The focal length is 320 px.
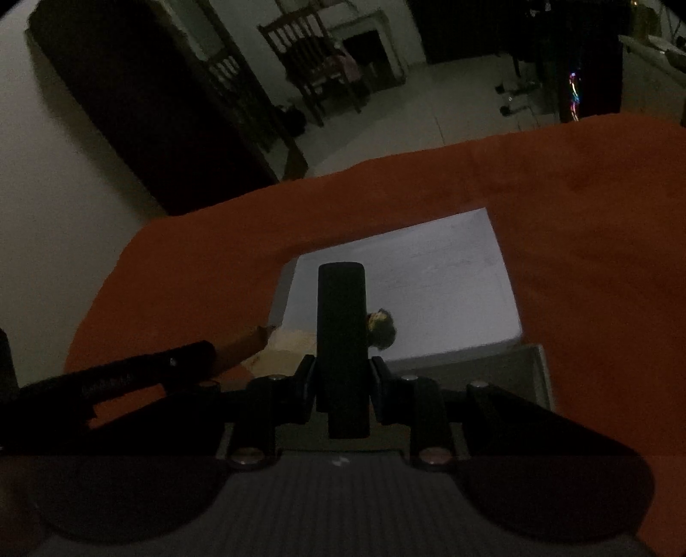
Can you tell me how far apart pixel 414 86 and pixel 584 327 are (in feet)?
8.215

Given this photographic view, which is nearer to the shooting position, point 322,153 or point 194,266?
point 194,266

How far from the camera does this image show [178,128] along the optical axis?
3.600 ft

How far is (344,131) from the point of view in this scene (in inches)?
81.57

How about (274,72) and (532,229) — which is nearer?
(532,229)

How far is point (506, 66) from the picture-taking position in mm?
1849

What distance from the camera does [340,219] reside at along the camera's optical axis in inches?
26.23

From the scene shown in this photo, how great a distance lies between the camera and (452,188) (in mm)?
587

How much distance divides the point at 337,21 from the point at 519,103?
1.731 metres

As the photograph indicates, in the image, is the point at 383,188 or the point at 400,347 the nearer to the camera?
the point at 400,347

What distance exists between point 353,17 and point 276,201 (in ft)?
8.073

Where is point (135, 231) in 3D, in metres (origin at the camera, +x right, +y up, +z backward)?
(-1.020, 0.307, -1.304)

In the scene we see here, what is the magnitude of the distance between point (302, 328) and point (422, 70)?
9.460 ft

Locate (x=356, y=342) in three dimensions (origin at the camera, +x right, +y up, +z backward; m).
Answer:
(0.004, -0.018, -0.121)

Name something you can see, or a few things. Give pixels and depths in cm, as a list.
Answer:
- dark cylinder (342,312): 12.7 cm
- wooden chair (318,64): 195.5 cm

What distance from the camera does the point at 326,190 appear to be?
75.4 centimetres

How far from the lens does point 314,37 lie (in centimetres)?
178.7

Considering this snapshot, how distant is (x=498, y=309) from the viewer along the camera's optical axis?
1.292 feet
